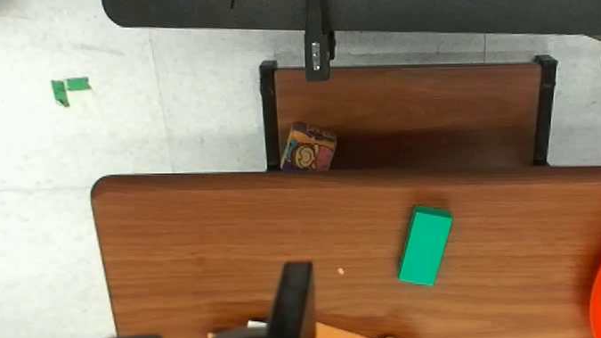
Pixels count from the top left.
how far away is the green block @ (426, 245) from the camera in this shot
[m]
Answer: approx. 0.503m
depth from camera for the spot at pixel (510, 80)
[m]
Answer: approx. 1.122m
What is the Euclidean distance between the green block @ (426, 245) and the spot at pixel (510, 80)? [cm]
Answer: approx. 70.8cm
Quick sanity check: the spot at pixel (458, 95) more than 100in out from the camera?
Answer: no
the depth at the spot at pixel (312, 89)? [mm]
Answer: approx. 1169mm
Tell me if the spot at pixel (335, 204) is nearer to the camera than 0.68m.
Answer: yes
